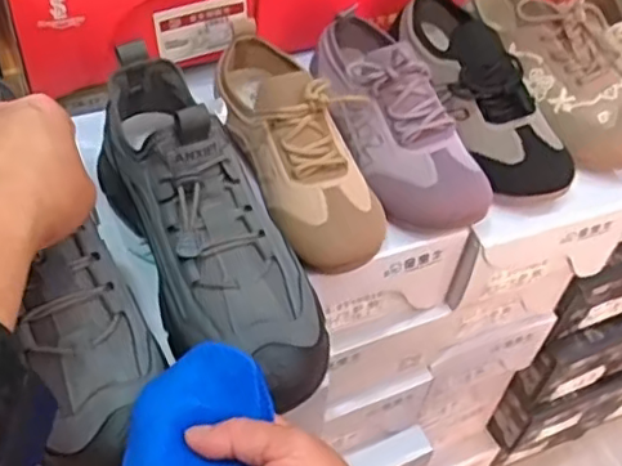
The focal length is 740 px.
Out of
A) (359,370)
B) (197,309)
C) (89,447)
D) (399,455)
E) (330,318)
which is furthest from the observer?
(399,455)

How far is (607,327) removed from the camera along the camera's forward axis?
2.738 ft

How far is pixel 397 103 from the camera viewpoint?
57.9 centimetres

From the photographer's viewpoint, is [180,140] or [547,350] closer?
[180,140]

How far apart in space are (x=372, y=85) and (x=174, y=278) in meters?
0.23

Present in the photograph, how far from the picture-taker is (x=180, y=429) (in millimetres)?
376

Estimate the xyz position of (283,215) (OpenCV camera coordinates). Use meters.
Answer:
(-0.020, -0.013, 0.539)

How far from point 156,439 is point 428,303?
324 millimetres

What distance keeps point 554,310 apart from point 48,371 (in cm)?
54.3

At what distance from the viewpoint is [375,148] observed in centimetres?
58.5

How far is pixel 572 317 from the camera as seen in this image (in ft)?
2.60

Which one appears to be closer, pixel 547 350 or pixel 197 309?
pixel 197 309

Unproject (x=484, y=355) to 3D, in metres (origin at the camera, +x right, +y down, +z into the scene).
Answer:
(0.183, 0.130, 0.782)

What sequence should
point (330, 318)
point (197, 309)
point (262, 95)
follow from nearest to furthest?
point (197, 309) → point (262, 95) → point (330, 318)

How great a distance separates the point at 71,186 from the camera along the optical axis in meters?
0.36

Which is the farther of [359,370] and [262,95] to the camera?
[359,370]

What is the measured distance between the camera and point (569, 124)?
2.100 feet

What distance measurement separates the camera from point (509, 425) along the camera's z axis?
37.23 inches

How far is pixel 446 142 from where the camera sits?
0.58m

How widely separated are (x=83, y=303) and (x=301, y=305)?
135 mm

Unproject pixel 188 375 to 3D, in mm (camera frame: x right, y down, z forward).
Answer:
(-67, 78, 402)

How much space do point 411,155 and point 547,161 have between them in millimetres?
119

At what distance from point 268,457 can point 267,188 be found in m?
0.25
